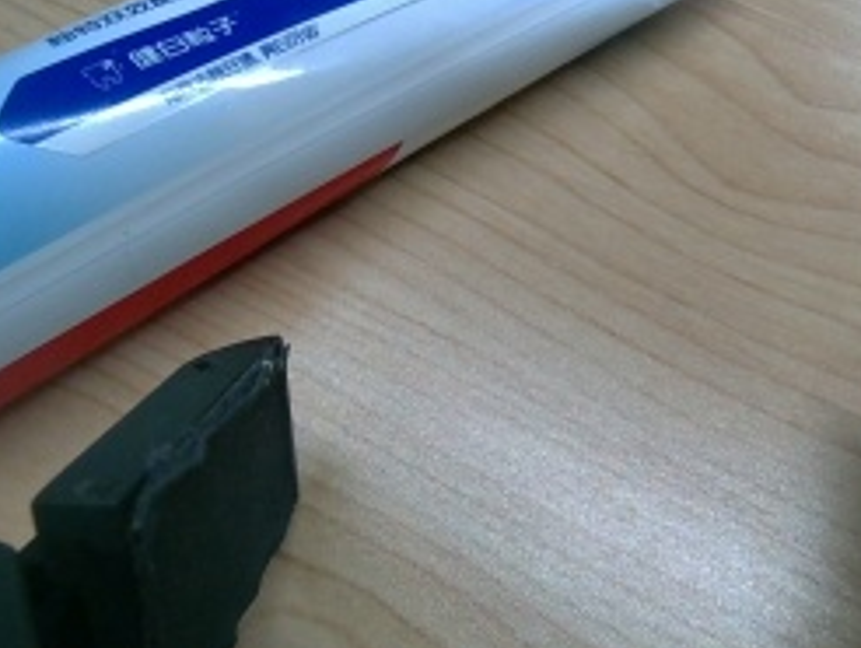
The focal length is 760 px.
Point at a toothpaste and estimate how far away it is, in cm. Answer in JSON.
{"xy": [138, 110], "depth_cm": 9.8}
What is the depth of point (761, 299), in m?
0.118
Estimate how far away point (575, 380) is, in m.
0.112
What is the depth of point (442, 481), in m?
0.105
